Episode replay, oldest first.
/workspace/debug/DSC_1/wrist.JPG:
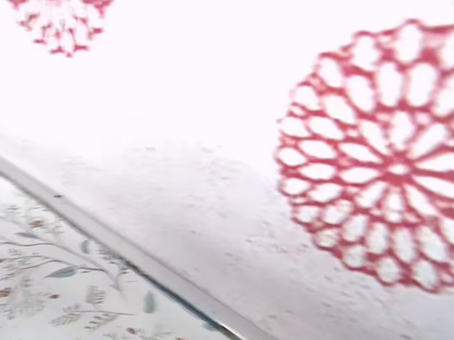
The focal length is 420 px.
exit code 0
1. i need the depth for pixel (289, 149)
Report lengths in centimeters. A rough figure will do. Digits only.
35
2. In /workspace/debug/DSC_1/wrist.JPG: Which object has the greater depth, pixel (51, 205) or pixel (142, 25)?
pixel (51, 205)
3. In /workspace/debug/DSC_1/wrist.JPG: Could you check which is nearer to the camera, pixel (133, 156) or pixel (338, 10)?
pixel (338, 10)
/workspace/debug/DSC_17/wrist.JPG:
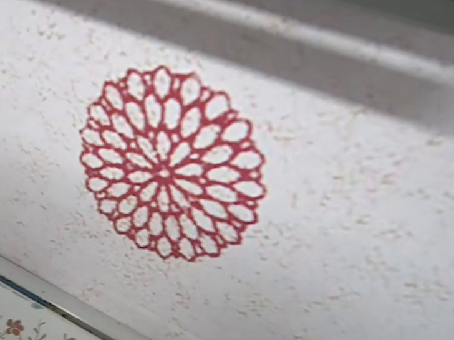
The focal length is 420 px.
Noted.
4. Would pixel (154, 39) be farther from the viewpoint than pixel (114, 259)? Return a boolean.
false
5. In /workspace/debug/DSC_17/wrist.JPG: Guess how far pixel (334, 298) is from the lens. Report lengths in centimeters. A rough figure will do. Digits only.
37
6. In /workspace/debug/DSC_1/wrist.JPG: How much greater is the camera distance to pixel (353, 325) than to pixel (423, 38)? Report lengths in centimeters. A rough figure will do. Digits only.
9
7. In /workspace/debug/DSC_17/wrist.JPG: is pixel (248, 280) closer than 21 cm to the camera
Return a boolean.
false
